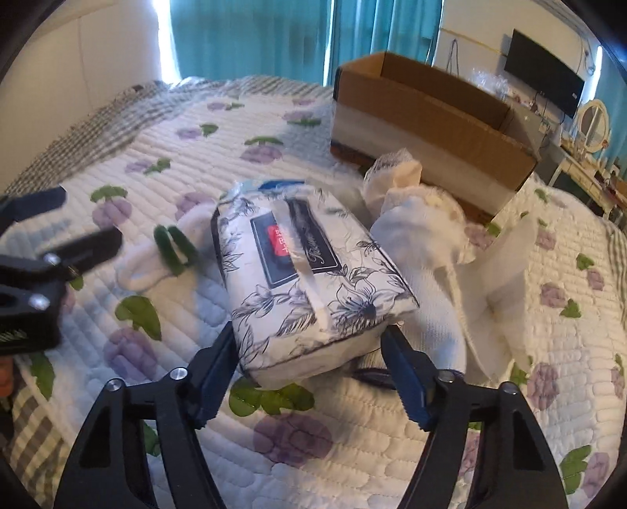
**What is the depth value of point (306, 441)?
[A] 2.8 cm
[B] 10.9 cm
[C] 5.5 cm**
B

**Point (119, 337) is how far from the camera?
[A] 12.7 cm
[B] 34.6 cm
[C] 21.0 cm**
A

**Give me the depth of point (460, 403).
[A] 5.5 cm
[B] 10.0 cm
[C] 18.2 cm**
A

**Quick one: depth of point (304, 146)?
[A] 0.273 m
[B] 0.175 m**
A

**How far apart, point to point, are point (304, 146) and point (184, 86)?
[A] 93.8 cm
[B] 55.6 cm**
B

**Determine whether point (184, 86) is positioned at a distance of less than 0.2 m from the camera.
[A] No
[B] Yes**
A

